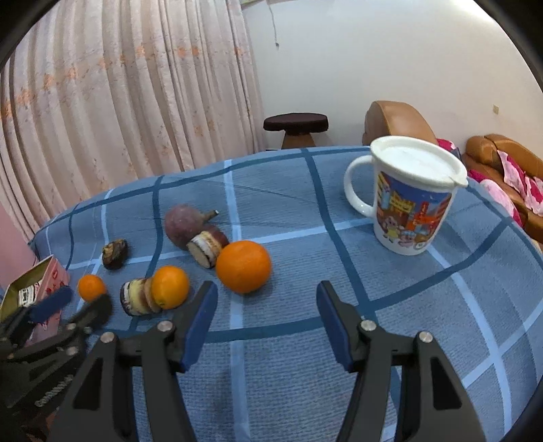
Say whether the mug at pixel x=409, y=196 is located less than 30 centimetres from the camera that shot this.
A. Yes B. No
A
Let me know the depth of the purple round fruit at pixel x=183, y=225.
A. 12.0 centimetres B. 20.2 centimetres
B
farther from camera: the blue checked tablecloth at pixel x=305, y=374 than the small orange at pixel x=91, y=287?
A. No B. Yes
A
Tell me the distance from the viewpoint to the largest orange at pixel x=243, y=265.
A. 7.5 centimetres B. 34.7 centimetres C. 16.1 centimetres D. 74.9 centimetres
C
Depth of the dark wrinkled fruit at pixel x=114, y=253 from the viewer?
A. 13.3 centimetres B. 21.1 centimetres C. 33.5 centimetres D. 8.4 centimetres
B
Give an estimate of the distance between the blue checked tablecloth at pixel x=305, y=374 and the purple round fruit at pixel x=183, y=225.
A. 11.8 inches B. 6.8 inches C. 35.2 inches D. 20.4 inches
B
